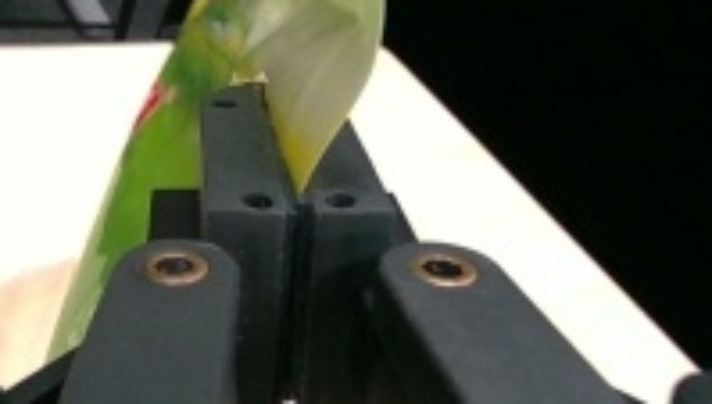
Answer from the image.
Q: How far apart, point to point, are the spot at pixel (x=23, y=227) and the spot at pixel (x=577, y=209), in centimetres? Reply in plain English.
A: About 71.2 cm.
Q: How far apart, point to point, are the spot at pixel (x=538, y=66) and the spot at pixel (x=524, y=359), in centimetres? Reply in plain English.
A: About 90.9 cm.
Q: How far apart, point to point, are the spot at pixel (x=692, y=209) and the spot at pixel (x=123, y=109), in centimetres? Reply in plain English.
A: About 62.5 cm.
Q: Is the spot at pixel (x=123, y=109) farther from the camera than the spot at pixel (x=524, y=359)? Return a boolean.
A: true
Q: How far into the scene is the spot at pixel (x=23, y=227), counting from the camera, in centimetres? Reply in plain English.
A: I'd estimate 32.6 cm.
